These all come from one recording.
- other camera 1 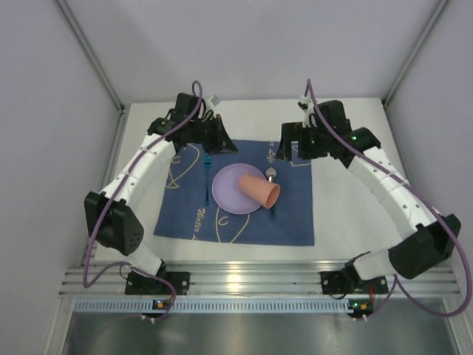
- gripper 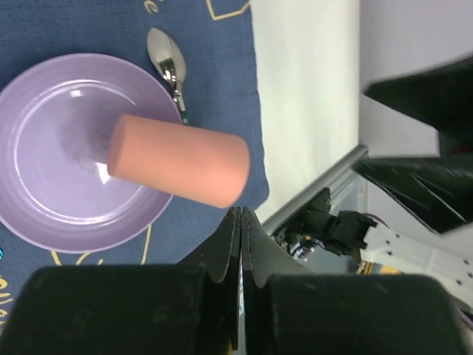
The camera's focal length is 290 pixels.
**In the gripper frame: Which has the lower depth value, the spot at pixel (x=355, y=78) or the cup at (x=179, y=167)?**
The cup at (x=179, y=167)

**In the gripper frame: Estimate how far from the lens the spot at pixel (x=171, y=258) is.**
~42.2 centimetres

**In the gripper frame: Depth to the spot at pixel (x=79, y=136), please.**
~29.8 centimetres

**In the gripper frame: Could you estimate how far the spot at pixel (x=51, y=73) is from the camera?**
~26.2 centimetres

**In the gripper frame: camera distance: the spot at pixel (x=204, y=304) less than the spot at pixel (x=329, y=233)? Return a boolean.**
True

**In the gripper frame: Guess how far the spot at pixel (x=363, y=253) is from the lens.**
~52.5 centimetres

